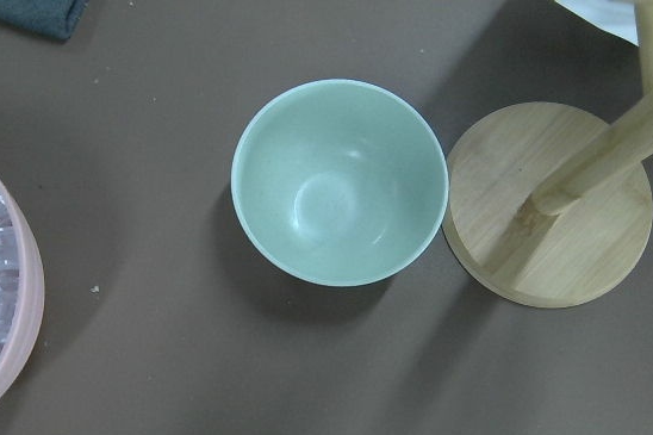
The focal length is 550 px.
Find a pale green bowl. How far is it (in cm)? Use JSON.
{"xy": [340, 173], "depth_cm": 38.7}
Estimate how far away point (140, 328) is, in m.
0.379
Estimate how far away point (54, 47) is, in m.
0.415
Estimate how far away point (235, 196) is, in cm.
33.6
